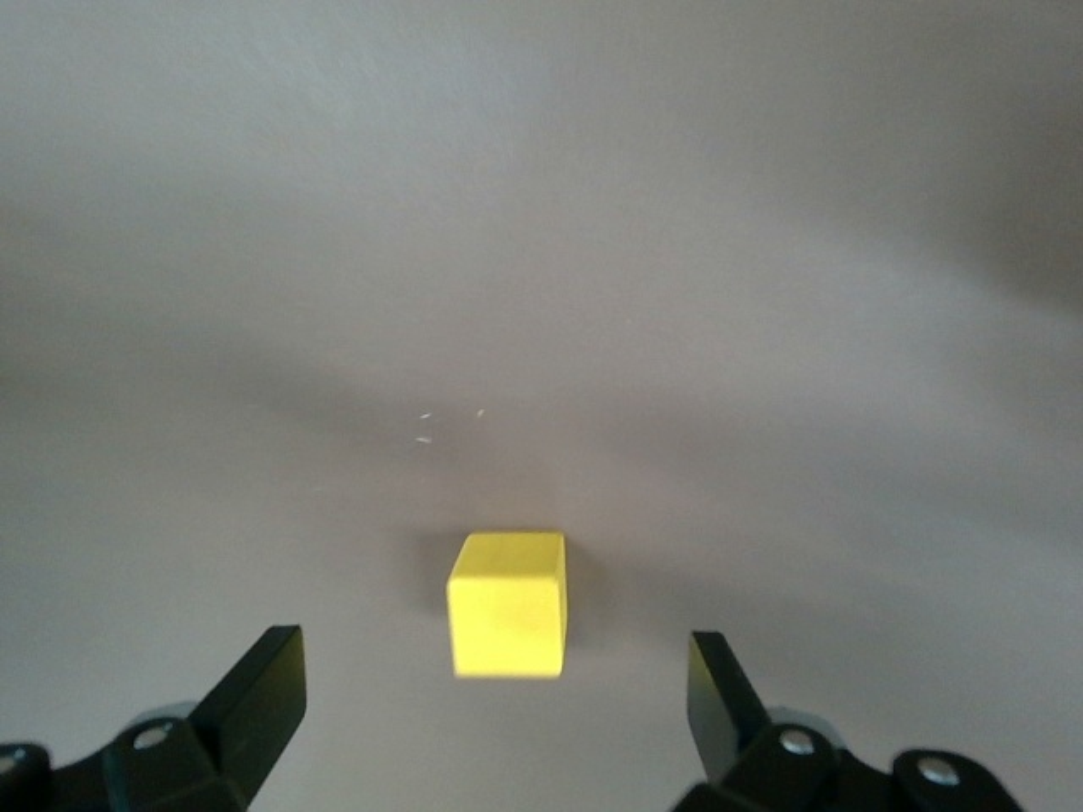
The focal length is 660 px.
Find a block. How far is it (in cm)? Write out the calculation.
Position in the image: (505, 584)
Opposite edges: (506, 533), (506, 677)
Size in the image = 677 - 533 = 144 px
Physical size: about 6.6 cm
Distance = focal length * physical size / size in the image = 660 * 6.6 / 144 = 30.2 cm
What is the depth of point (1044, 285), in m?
0.285
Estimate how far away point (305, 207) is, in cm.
30.1
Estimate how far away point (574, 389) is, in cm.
31.3
